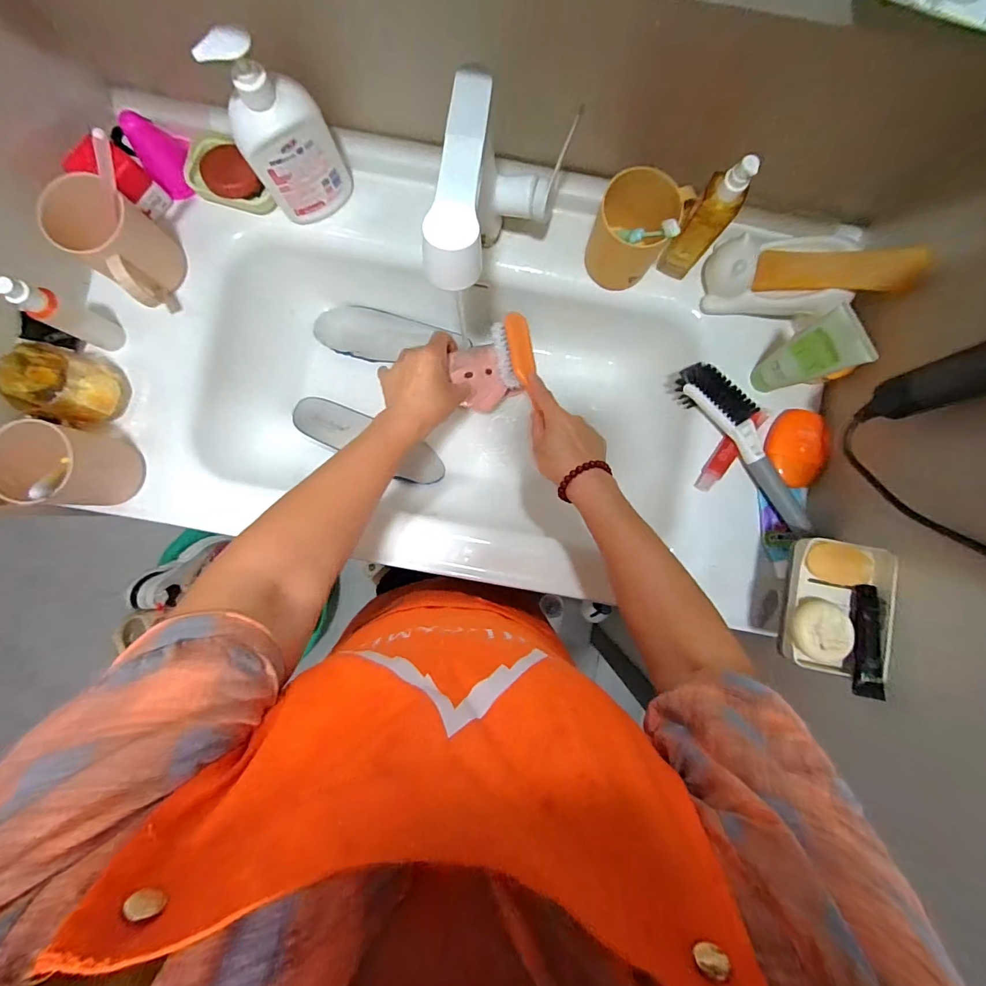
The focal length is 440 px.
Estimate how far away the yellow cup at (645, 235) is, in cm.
50.3
